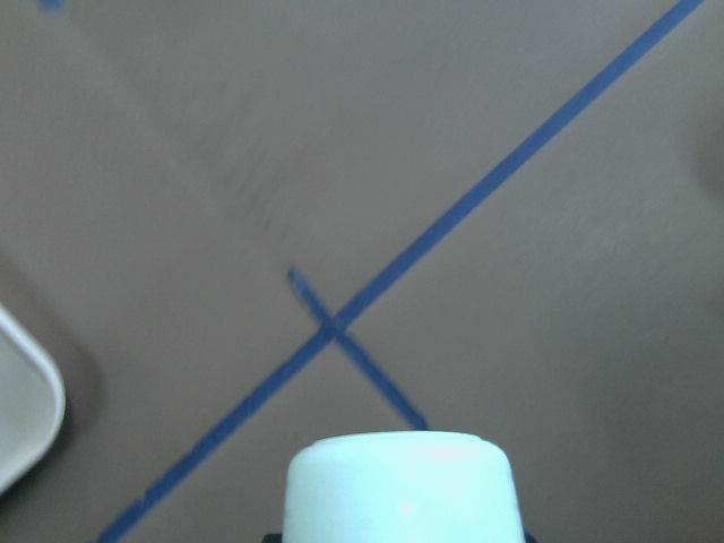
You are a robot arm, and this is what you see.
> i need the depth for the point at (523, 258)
30.2 cm
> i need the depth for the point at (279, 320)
28.4 cm
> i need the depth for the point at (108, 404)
27.3 cm
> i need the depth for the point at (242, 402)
28.4 cm
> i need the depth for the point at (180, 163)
26.8 cm
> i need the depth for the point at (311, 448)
13.4 cm
